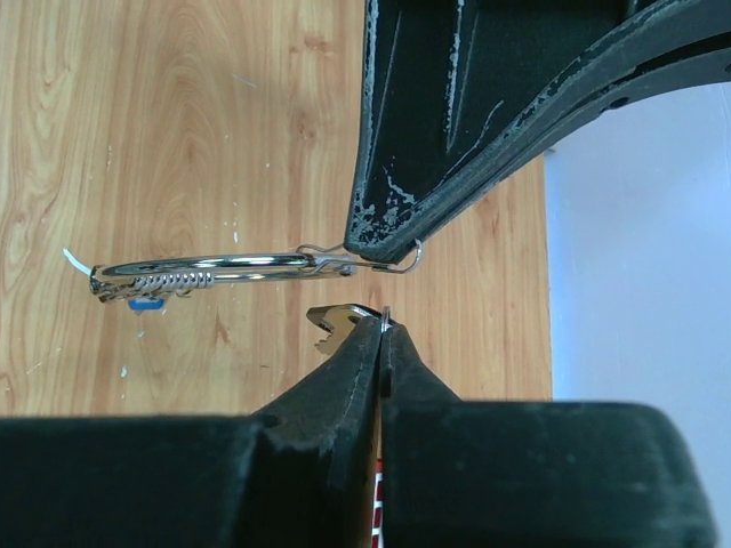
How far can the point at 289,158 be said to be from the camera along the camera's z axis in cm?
43.6

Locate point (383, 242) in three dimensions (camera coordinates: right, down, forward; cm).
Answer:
(0.5, -0.8, 13.0)

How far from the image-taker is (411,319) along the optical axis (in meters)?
0.516

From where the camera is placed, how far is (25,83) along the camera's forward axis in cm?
31.4

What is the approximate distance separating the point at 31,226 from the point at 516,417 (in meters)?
0.350

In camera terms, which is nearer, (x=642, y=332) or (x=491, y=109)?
(x=491, y=109)

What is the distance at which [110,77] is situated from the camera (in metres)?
0.346

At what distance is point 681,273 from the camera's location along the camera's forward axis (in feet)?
1.962

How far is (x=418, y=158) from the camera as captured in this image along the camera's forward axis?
0.413 ft

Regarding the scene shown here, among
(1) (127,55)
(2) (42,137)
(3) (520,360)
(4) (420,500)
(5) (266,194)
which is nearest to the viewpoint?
(4) (420,500)

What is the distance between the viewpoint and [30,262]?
30.8 cm

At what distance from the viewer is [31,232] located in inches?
12.16

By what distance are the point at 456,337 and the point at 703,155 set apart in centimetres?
39.6

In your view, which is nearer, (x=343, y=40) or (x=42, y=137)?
(x=42, y=137)

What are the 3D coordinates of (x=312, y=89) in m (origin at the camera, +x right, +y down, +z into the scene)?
(-0.049, -0.172, 0.459)

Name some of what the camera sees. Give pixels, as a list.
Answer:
- blue tag [145, 305]
- keyring [222, 266]

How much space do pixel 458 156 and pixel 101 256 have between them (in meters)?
0.288

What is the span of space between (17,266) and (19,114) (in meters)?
0.093
